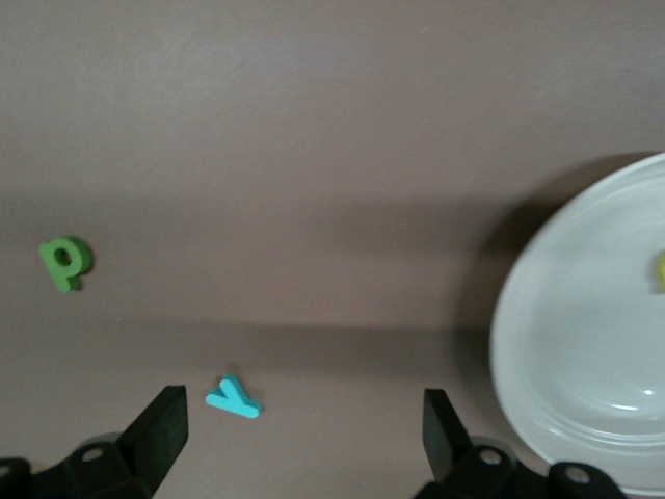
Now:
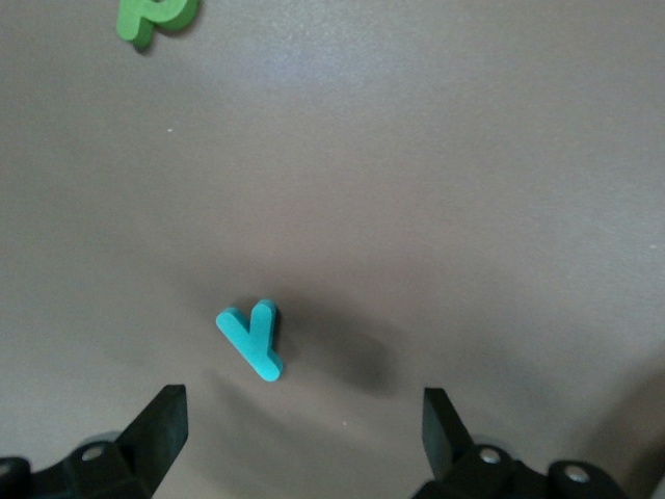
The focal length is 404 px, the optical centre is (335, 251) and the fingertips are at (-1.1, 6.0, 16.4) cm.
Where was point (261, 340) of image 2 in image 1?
[237, 399]
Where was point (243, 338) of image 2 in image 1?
[225, 402]
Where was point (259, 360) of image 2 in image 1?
[241, 409]
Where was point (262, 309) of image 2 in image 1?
[226, 383]
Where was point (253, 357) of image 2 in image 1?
[236, 409]
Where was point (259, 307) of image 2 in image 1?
[223, 383]
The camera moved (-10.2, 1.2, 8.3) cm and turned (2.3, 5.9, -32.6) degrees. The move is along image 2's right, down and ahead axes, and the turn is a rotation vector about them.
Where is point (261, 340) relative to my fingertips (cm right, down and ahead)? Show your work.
Match in image 1: (237, 399)
Lens distortion: small
Corrected for the turn = (237, 399) rotated by (-2.3, -5.9, 32.6) degrees = (119, 331)
Shift in x = 119 - 261 = -142 px
Pixels from centre = 119 - 335 = -216 px
Depth = (focal length * move right - pixels from centre * move ahead) / shift = (404 * (-10.2) - (-216) * 8.3) / (-142) = (-4120.8 - (-1792.8)) / (-142) = -2328 / (-142) = 16.4 cm
Right of the camera = (x - centre x) * depth / focal length = (261 - 335) * 16.4 / 404 = -3.0 cm
Down from the camera = (y - centre y) * depth / focal length = (340 - 251) * 16.4 / 404 = 3.6 cm
From the fingertips = (right, down, depth) - fingertips = (-3.0, 3.6, 16.4) - (-1.1, 6.0, 16.4) = (-1.9, -2.4, 0.0) cm
Is that point where the fingertips would close? no
